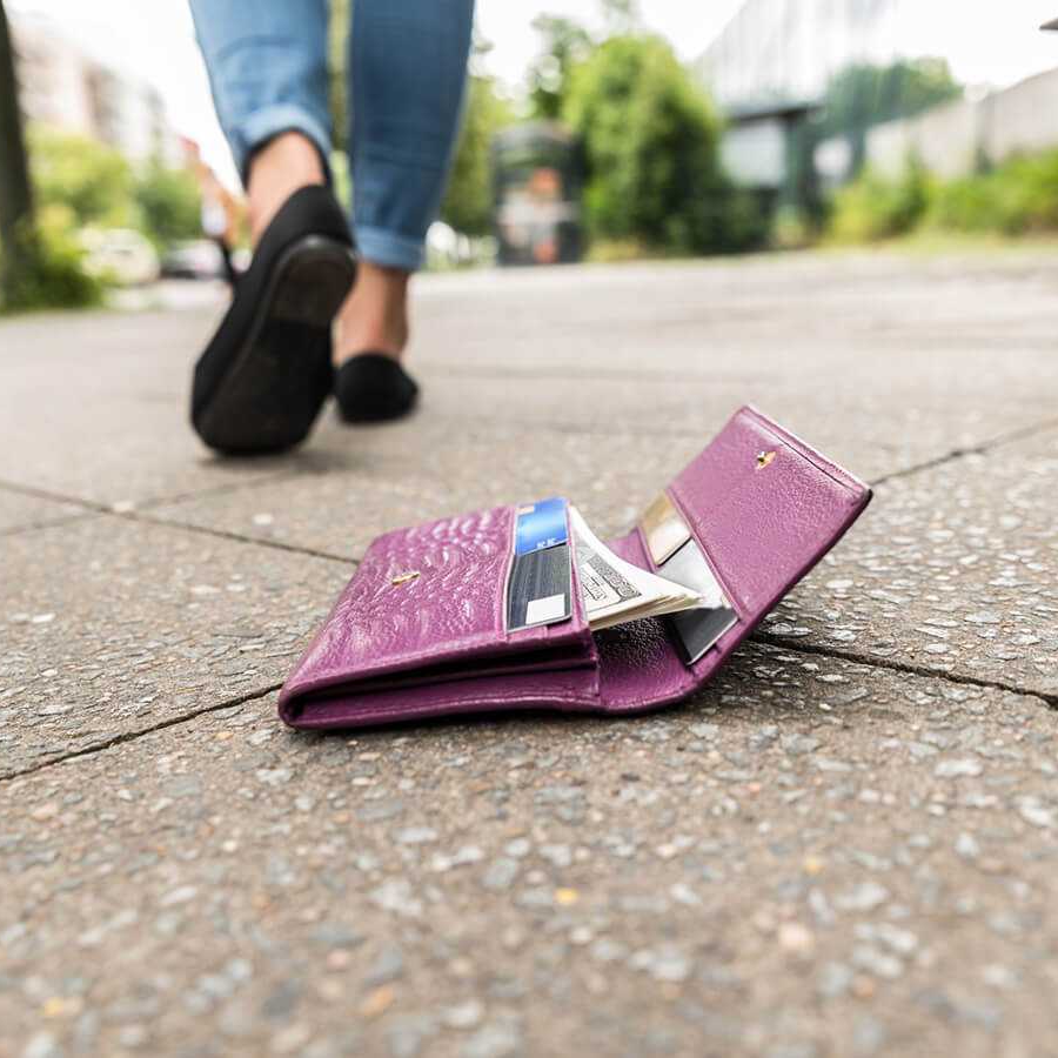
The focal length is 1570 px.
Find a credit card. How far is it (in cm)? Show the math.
Pixel: (540, 567)
Edges: (534, 627), (544, 501)
Size in pixels = √((544 − 534)² + (627 − 501)²) = 126 px
Actual size ≈ 4.4 cm
Depth = focal length × actual size / size in pixels = 1570 × 4.4 / 126 = 54.8 cm
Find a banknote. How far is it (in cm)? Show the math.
Pixel: (621, 583)
Edges: (571, 543), (688, 609)
Size in pixels = √((688 − 571)² + (609 − 543)²) = 134 px
Actual size ≈ 4.5 cm
Depth = focal length × actual size / size in pixels = 1570 × 4.5 / 134 = 52.7 cm
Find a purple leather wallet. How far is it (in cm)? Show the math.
Pixel: (567, 665)
Edges: (280, 700), (868, 497)
Size in pixels = √((868 − 280)² + (700 − 497)²) = 622 px
Actual size ≈ 20.5 cm
Depth = focal length × actual size / size in pixels = 1570 × 20.5 / 622 = 51.7 cm
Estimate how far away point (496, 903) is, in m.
0.425
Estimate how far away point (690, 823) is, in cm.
45.2
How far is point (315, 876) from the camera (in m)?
0.439
